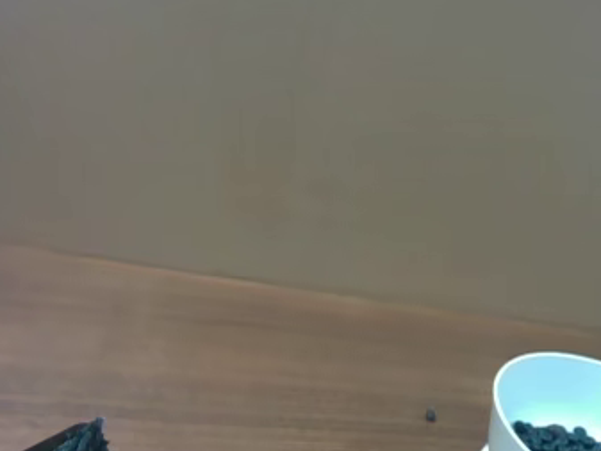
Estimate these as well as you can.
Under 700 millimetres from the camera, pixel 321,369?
yes
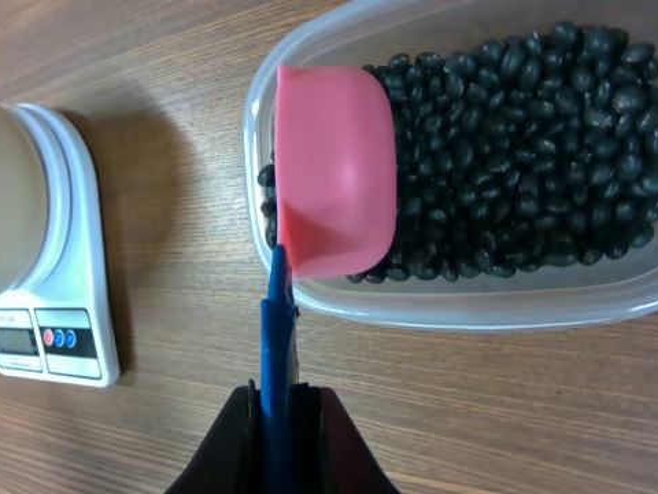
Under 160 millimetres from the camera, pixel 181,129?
no
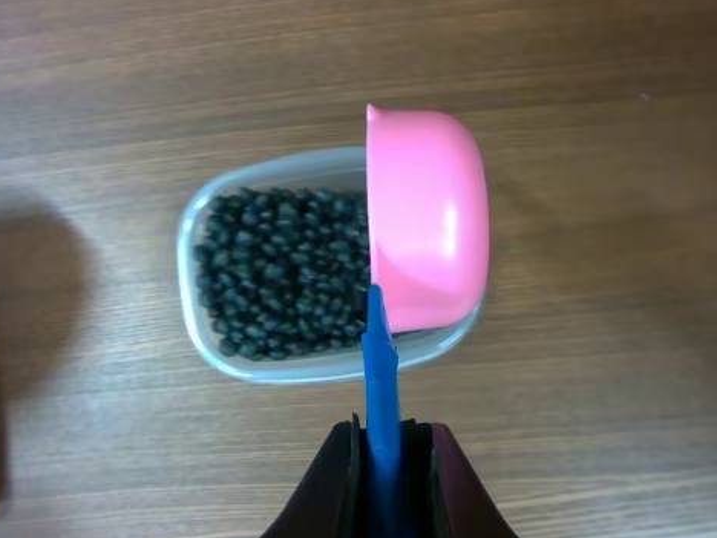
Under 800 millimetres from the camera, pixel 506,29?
yes
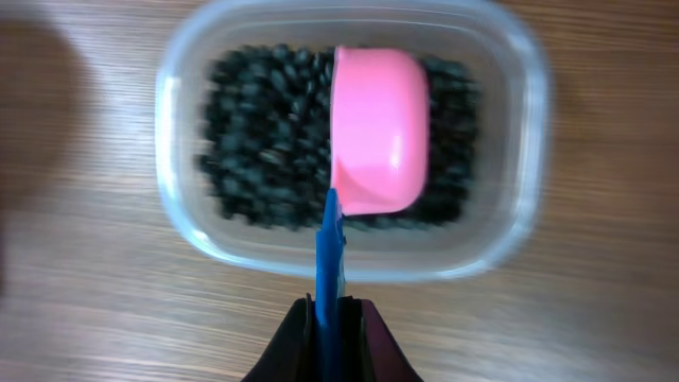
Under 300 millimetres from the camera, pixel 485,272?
yes
